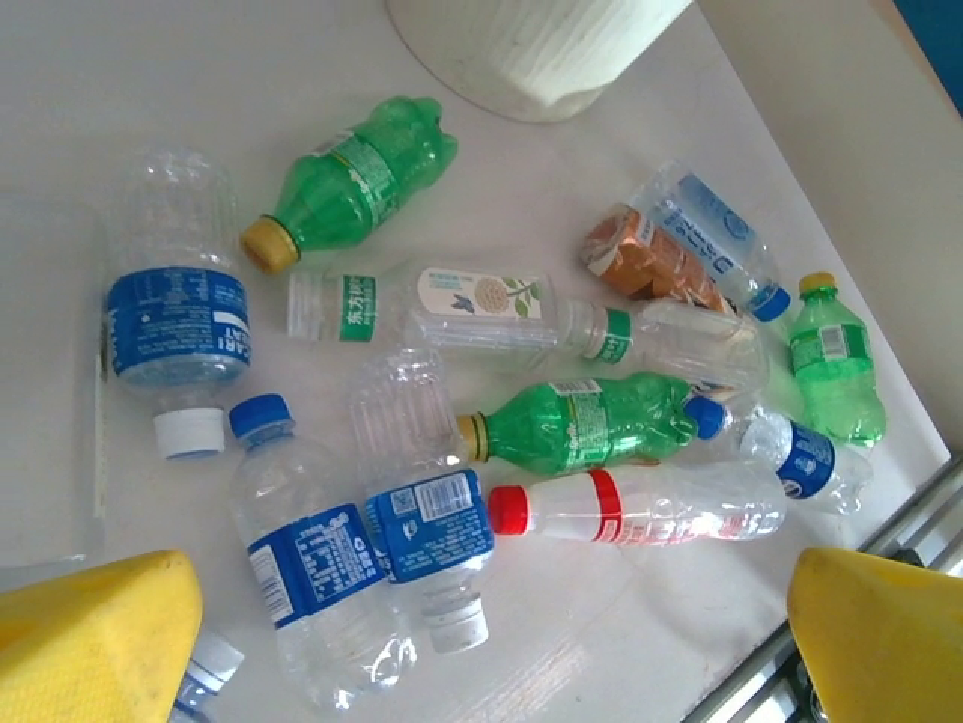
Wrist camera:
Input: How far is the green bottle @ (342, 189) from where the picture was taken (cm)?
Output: 34.4 cm
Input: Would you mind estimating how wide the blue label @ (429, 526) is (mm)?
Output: 60 mm
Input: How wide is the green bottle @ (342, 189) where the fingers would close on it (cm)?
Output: 5.6 cm
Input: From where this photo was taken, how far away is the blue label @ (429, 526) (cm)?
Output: 29.9 cm
